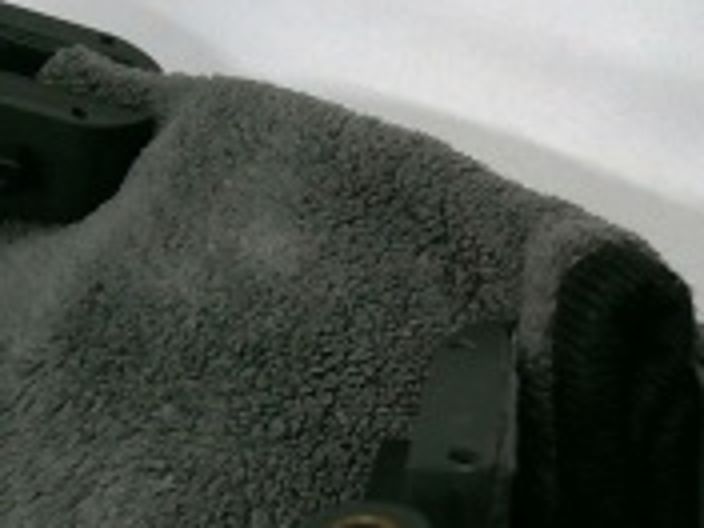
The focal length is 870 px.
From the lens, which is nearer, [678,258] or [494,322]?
[494,322]

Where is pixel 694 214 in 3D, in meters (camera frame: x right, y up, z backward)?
(0.050, 0.008, -0.122)

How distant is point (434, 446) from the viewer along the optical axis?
7.1cm

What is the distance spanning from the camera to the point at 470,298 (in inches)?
4.00

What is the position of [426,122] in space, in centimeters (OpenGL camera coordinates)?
(1.4, 2.5, -15.9)

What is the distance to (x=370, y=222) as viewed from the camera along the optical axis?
11.7cm

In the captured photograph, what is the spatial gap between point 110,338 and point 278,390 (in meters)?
0.033

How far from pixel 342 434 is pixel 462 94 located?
0.257 feet

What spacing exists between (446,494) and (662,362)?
29 mm

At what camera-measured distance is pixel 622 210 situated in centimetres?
12.9

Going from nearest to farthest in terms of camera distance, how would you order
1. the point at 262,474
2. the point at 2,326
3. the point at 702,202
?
the point at 262,474 < the point at 702,202 < the point at 2,326

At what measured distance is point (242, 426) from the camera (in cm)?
10.7

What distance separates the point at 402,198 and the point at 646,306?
4.0 cm

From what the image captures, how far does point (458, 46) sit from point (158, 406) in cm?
8.8

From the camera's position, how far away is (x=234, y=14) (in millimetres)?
204

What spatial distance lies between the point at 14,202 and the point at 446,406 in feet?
0.351

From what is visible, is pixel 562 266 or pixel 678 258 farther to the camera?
pixel 678 258

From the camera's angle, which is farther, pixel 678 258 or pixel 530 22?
pixel 530 22

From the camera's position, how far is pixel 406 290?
0.351 ft

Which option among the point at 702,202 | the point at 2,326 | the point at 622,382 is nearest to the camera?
the point at 622,382

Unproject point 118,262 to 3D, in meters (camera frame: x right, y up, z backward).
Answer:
(-0.034, 0.000, -0.139)

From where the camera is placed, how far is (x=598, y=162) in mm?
136

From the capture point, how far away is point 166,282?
0.130m
